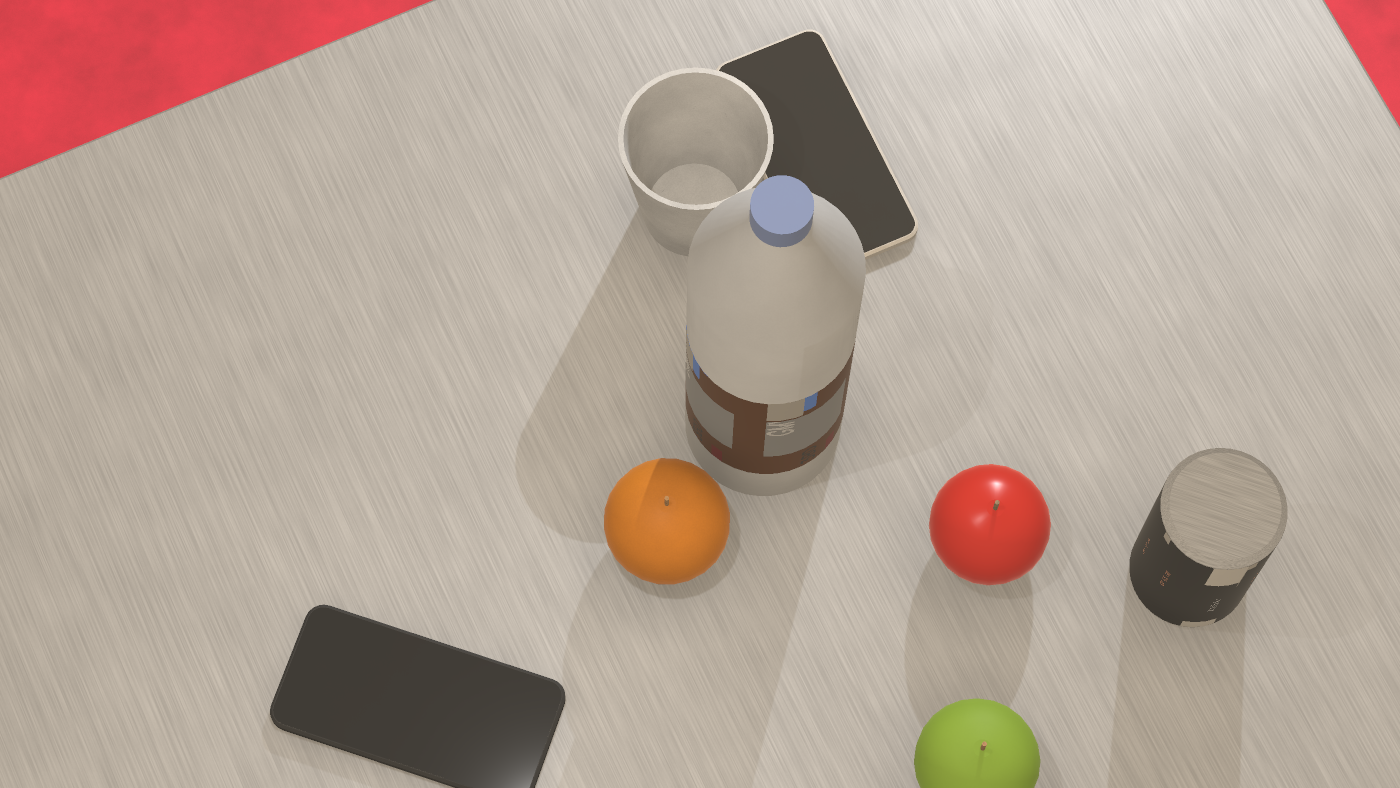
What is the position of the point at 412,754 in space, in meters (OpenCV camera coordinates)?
(-0.155, 0.195, 1.634)

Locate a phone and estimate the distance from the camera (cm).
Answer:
(416, 703), 164.4 cm

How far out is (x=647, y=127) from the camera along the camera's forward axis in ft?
5.574

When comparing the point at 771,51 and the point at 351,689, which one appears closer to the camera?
the point at 351,689

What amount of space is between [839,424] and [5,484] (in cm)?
46.7

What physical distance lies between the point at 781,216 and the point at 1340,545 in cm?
45.2

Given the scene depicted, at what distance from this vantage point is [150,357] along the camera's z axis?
1718 millimetres

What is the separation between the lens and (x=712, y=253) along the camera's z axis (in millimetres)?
1467

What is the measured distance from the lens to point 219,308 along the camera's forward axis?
5.671ft

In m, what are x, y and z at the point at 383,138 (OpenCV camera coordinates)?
(-0.185, -0.149, 1.765)

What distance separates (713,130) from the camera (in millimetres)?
1722

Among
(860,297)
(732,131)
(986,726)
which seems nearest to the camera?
(860,297)

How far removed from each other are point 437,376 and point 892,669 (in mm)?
306

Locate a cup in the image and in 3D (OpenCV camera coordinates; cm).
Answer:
[692, 149], at (-0.4, -14.1, 174.3)

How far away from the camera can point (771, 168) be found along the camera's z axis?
175.2cm

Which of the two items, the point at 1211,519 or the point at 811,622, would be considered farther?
the point at 811,622

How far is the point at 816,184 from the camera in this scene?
1.749m

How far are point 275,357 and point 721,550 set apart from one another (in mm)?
283

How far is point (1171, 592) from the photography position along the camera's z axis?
5.320 feet
